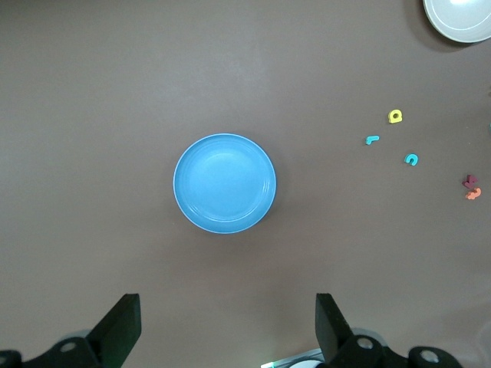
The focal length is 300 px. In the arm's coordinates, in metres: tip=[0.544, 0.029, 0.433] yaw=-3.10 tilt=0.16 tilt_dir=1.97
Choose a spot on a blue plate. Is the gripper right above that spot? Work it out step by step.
Blue plate: pixel (224, 174)
Going straight down, the gripper lands at: (229, 167)
Error right in the image ≈ -0.012 m
Error up in the image ≈ -0.014 m
Image right, in the arm's axes = (cos(yaw), sin(yaw)) = (cos(-3.10), sin(-3.10)) = (-0.999, -0.042)
Image up, in the arm's axes = (-sin(yaw), cos(yaw)) = (0.042, -0.999)
Move = error right * image right + error up * image up = -0.012 * (-0.999, -0.042) + (-0.014) * (0.042, -0.999) = (0.011, 0.014) m
New position = tip + move = (0.544, 0.029) + (0.011, 0.014) = (0.555, 0.043) m
Length of the move = sqrt(0.011^2 + 0.014^2) = 0.018 m
Lined up (within 0.02 m)? 0.018 < 0.02, so yes
